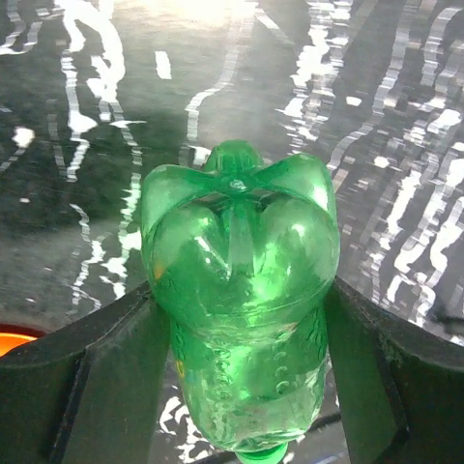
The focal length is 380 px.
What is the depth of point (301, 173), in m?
0.110
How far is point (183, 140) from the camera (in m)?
0.170
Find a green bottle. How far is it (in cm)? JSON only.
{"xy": [240, 234], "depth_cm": 10.0}
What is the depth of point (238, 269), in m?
0.100
